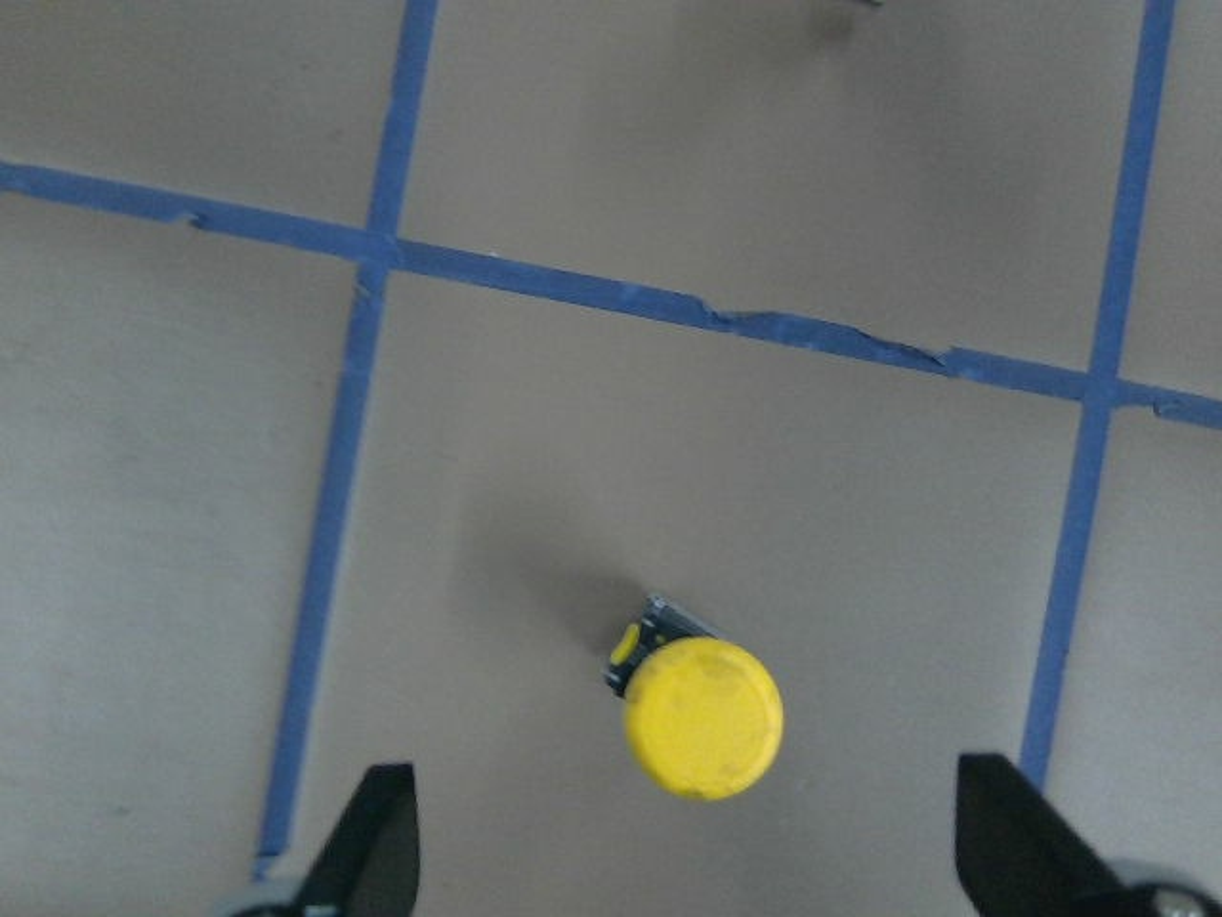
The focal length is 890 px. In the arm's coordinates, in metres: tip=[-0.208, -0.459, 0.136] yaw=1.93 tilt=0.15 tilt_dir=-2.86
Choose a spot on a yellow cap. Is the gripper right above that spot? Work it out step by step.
Yellow cap: pixel (701, 715)
Where the gripper would land: (662, 705)
Error right in the picture: about 0.009 m
Error up in the picture: about -0.004 m
Picture right, in the arm's axes = (cos(yaw), sin(yaw)) = (cos(1.93), sin(1.93)) = (-0.352, 0.936)
Picture up, in the arm's axes = (-sin(yaw), cos(yaw)) = (-0.936, -0.352)
Move = error right * picture right + error up * picture up = 0.009 * (-0.352, 0.936) + (-0.004) * (-0.936, -0.352) = (0.001, 0.010) m
New position = tip + move = (-0.208, -0.459) + (0.001, 0.010) = (-0.207, -0.449) m
Distance to move = sqrt(0.001^2 + 0.010^2) = 0.010 m
Lined up (within 0.02 m)? 0.010 < 0.02, so yes
